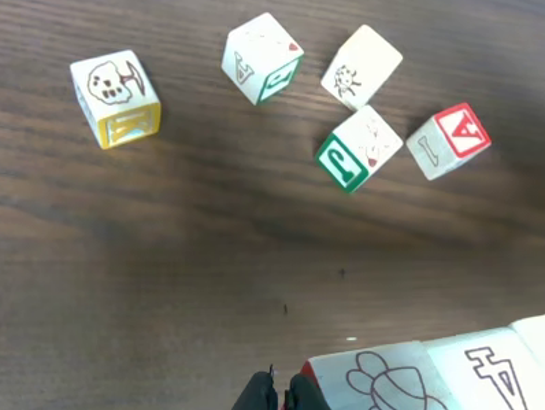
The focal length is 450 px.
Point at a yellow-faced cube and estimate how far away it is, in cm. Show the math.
Position in the image: (118, 98)
Edges: (104, 57), (131, 140)
Size in pixels = √((131 - 104)² + (140 - 57)²) = 87 px
True size ≈ 3.9 cm
Depth = focal length × true size / size in pixels = 450 × 3.9 / 87 = 20.2 cm
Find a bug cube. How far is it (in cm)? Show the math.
Position in the image: (263, 52)
Edges: (235, 29), (285, 85)
Size in pixels = √((285 - 235)² + (85 - 29)²) = 75 px
True size ≈ 4.0 cm
Depth = focal length × true size / size in pixels = 450 × 4.0 / 75 = 24.0 cm
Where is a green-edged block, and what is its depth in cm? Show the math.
Position in the image: (349, 172)
Edges: (323, 146), (361, 184)
Size in pixels = √((361 - 323)² + (184 - 146)²) = 54 px
True size ≈ 2.9 cm
Depth = focal length × true size / size in pixels = 450 × 2.9 / 54 = 24.2 cm
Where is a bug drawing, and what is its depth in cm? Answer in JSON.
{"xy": [407, 406], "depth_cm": 9.3}
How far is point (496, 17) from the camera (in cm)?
34.1
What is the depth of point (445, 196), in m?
0.275
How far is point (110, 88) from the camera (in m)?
0.200
